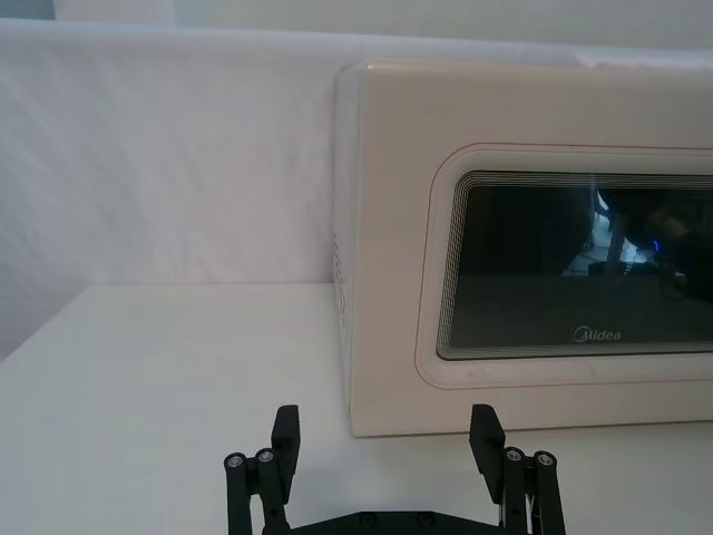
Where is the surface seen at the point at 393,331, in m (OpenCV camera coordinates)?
(0.021, 0.039, 0.273)

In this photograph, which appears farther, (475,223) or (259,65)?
(259,65)

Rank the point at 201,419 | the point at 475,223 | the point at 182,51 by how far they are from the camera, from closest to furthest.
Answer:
the point at 475,223 < the point at 201,419 < the point at 182,51

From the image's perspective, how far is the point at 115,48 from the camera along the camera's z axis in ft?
1.506

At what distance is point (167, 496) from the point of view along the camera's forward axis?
0.902 ft

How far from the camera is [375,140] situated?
226mm

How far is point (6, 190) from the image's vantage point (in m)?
0.503

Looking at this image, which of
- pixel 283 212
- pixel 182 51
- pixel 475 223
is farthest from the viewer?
pixel 283 212

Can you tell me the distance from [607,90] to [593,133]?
0.022 meters

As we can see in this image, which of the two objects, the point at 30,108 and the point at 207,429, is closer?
the point at 207,429

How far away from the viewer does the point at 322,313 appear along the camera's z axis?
512 mm

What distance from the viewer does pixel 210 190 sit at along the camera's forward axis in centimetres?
53.0

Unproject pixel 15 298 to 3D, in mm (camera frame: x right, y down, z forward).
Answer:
(-439, 39, 557)

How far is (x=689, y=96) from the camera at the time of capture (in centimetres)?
23.3

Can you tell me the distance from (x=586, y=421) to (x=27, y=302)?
0.644 metres

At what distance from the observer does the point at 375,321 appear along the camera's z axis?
10.58 inches

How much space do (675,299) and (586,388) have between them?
85mm

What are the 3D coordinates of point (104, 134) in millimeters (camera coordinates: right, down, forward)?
(-287, -149, 491)

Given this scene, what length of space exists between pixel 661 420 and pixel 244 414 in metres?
0.320

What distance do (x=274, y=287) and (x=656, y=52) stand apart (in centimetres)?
55.4

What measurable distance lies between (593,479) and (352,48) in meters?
0.459

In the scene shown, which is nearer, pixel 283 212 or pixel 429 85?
pixel 429 85

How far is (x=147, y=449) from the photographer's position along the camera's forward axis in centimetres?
31.0
